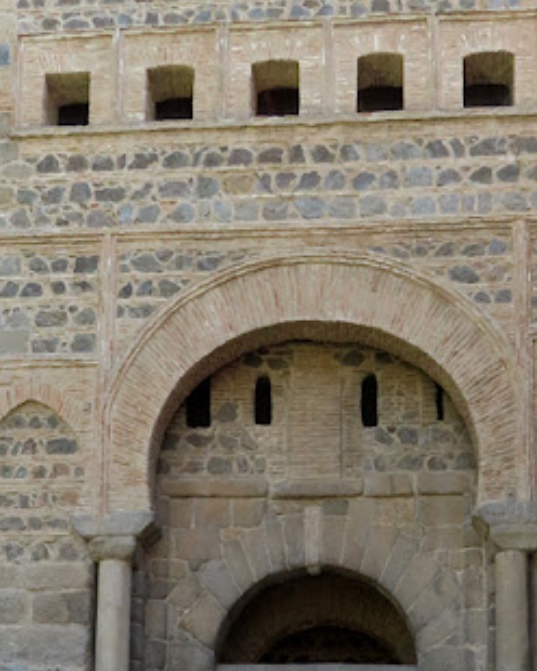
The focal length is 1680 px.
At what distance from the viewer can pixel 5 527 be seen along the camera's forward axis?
429 inches

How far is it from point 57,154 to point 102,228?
0.66 meters

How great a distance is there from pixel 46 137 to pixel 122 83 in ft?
2.11

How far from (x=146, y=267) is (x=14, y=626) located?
250 centimetres

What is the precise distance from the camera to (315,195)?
11206 mm

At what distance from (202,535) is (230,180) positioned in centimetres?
238

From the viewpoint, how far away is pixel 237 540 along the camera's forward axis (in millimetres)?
11192

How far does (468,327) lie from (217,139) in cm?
216

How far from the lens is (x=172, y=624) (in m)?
11.1

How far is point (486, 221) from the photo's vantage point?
1099 centimetres

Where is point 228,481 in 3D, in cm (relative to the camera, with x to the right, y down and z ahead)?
(-27, 98, 1128)

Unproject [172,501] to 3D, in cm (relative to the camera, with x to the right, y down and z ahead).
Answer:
(-65, 111, 1131)

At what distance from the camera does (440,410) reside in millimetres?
11366

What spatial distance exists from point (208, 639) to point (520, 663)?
2093mm

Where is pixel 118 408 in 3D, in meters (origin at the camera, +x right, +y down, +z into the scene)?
(-0.98, 0.47, 10.94)

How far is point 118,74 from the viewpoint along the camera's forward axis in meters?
11.7

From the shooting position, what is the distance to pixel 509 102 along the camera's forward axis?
1176 cm

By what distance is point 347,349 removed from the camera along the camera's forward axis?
1150cm
